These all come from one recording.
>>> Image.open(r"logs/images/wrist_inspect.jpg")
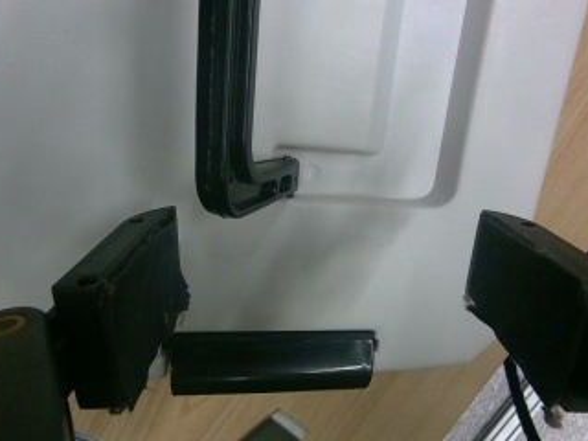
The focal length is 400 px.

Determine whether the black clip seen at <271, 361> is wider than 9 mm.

yes

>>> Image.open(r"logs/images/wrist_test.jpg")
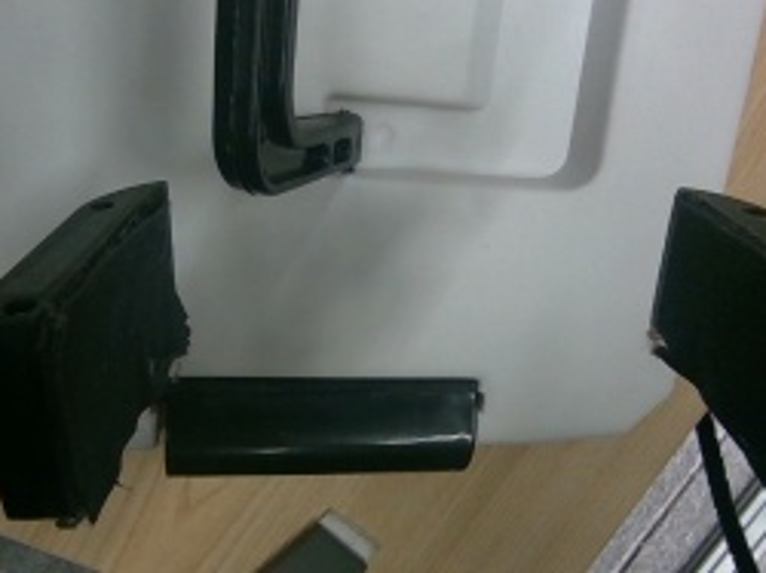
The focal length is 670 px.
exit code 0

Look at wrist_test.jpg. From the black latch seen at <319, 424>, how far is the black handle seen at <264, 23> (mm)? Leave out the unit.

92

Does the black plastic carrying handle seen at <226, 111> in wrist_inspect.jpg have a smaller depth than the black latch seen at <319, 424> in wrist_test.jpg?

yes

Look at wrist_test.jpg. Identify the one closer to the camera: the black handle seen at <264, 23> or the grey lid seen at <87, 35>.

black handle

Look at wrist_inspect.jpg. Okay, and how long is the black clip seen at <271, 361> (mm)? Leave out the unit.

69

